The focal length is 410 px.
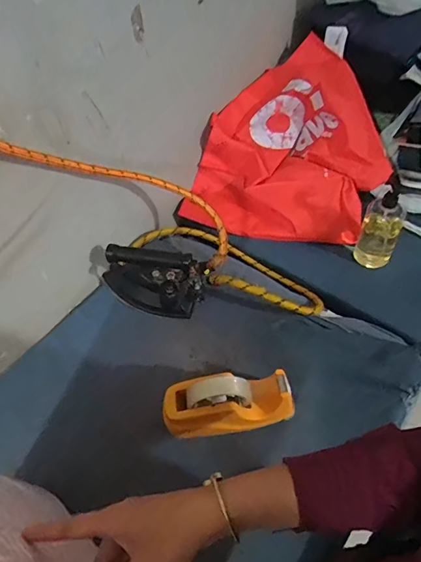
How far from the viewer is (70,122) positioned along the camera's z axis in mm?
621

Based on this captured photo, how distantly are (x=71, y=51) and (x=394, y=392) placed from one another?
68.8 cm

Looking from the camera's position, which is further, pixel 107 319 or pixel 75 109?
pixel 107 319

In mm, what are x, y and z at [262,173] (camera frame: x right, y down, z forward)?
(117, -241, 927)

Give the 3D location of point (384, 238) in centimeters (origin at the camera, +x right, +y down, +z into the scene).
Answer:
(35.5, -8.7, 84.5)

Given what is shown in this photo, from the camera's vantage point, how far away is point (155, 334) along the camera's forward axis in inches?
30.30

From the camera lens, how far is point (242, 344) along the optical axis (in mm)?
750

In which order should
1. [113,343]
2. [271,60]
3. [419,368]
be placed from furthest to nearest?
[271,60]
[113,343]
[419,368]

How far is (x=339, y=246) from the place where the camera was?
2.984 feet

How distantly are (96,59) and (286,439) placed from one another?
0.655 meters

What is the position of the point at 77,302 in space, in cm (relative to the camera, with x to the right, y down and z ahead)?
(-26.5, 4.2, 82.9)

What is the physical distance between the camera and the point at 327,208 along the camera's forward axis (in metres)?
0.908

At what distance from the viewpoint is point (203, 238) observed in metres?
0.919

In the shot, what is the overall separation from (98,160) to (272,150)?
1.411 ft

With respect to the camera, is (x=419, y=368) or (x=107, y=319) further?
(x=107, y=319)

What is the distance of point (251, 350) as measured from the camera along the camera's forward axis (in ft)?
2.434

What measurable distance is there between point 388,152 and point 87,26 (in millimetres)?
776

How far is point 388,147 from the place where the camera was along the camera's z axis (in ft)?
3.374

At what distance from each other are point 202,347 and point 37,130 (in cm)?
43.9

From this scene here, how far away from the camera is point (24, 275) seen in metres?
0.691

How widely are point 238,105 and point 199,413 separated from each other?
66.1cm

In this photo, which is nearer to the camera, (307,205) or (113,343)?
(113,343)

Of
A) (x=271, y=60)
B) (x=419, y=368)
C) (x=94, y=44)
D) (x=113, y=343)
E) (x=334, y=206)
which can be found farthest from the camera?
(x=271, y=60)
